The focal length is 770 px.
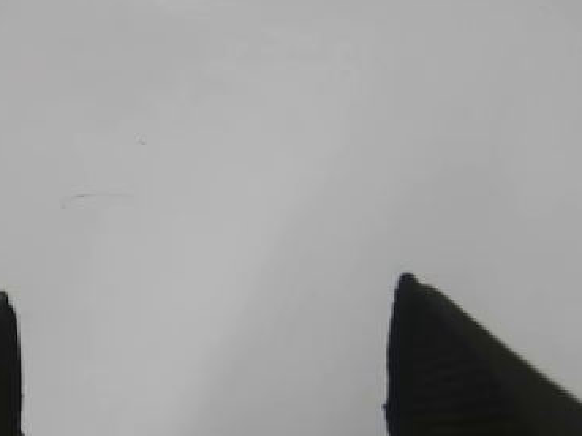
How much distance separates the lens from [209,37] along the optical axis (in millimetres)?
460

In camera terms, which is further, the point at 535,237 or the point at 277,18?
the point at 277,18

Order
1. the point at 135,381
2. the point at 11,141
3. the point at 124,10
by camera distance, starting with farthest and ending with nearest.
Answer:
the point at 124,10 > the point at 11,141 > the point at 135,381

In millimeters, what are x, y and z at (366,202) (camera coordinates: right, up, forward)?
(39, 8, 410)

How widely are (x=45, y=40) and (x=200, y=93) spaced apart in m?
0.097

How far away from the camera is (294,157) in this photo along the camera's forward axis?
0.420 m

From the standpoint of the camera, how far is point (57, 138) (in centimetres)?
40.1

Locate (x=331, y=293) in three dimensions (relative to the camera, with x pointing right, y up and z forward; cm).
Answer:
(1.9, -3.6, 37.8)

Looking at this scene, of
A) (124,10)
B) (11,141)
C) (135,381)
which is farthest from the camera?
(124,10)

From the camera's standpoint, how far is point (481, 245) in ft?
1.334

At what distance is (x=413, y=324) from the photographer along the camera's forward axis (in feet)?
0.359

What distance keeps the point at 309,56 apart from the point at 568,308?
19.8 centimetres

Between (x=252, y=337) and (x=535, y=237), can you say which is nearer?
(x=252, y=337)

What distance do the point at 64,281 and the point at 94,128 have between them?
93mm

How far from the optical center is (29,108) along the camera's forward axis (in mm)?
409

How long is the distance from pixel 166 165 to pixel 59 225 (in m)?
0.065

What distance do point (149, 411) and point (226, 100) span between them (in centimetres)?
18.3

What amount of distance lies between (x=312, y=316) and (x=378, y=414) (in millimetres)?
52

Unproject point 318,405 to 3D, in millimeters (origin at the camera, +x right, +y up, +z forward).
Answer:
(12, -82, 347)

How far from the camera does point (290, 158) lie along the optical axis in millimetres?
419

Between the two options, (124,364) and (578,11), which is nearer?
(124,364)

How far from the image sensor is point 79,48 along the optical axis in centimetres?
43.9

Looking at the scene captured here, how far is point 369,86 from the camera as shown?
45.7 centimetres
